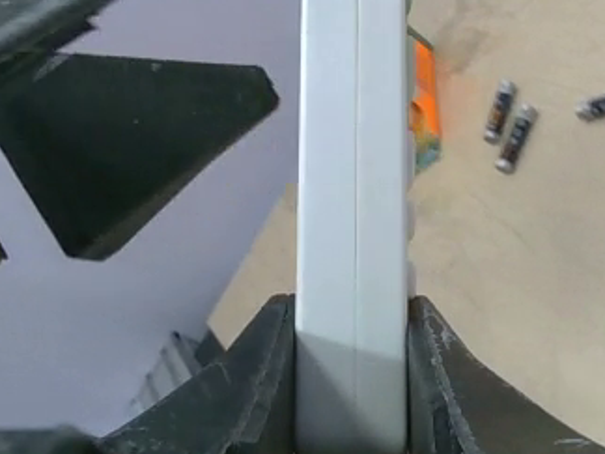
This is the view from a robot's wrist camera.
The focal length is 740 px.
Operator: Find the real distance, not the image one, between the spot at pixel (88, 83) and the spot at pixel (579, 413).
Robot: 23.8 cm
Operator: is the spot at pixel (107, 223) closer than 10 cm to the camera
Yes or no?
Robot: no
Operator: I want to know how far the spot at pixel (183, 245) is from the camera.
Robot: 70.2 cm
